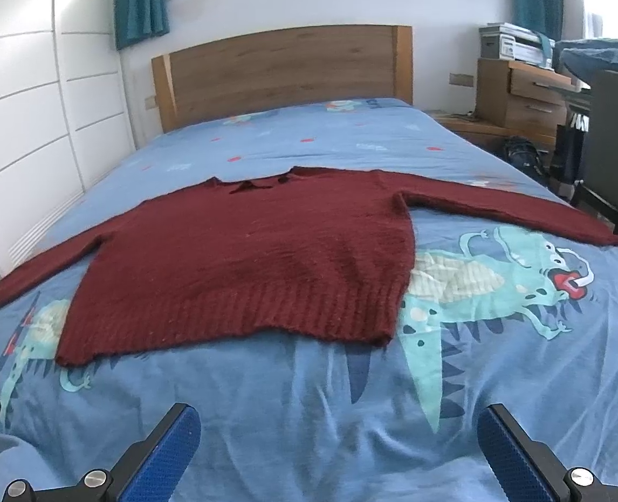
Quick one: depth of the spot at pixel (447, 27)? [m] 1.651m
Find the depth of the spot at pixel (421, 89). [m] 1.863m
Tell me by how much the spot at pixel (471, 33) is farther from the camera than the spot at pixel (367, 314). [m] 1.347m
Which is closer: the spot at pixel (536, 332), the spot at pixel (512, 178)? the spot at pixel (536, 332)
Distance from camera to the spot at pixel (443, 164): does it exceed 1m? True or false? false
